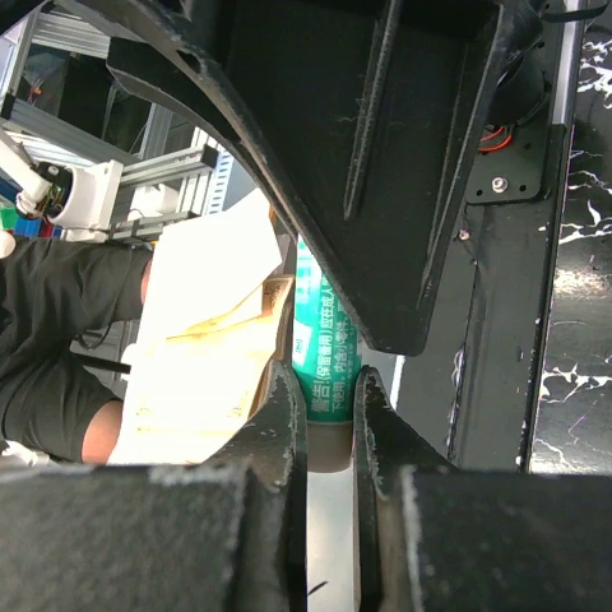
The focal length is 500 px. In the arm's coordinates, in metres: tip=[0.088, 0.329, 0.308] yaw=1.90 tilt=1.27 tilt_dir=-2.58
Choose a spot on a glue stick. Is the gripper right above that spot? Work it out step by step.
Glue stick: pixel (327, 362)
Going straight down, the gripper lands at: (569, 434)
Error right in the image ≈ 0.010 m (measured in the arm's xy plane; from this camera angle, the point appears left of the landing spot)
Error up in the image ≈ 0.000 m
Image right, in the arm's axes = (cos(yaw), sin(yaw)) = (cos(1.90), sin(1.90)) = (-0.323, 0.946)
Image up, in the arm's axes = (-sin(yaw), cos(yaw)) = (-0.946, -0.323)
Move = error right * image right + error up * image up = 0.010 * (-0.323, 0.946) + 0.000 * (-0.946, -0.323) = (-0.003, 0.009) m
New position = tip + move = (0.088, 0.329) + (-0.003, 0.009) = (0.085, 0.338) m
Length of the move = sqrt((-0.003)^2 + 0.009^2) = 0.009 m
Lined up (within 0.02 m)? 0.009 < 0.02, so yes
